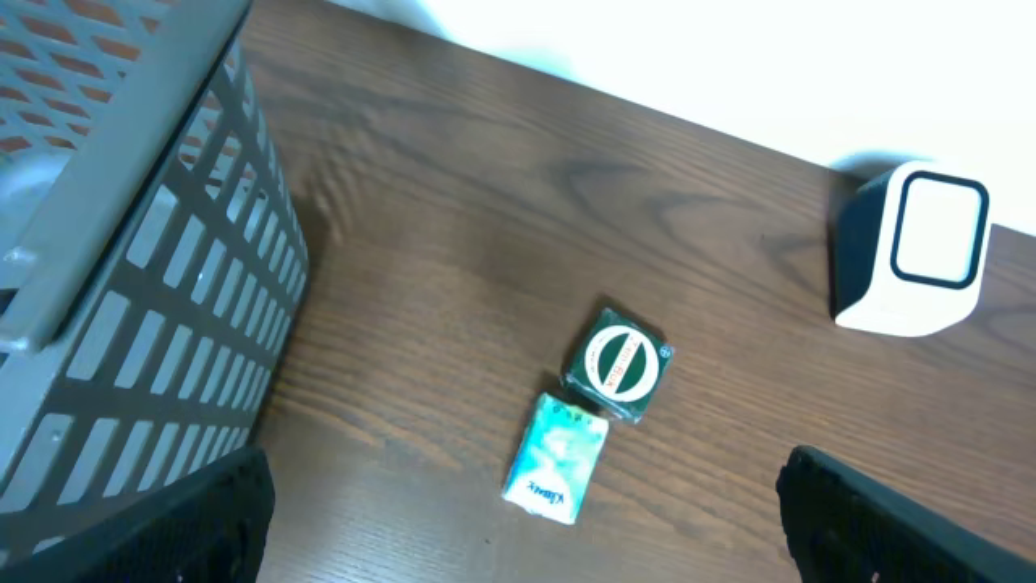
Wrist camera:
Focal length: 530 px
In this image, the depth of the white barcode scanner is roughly 39.3 cm.
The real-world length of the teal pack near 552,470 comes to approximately 7.6 cm.
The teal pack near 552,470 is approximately 5.0 cm in width.
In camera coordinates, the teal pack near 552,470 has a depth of 35.2 cm.
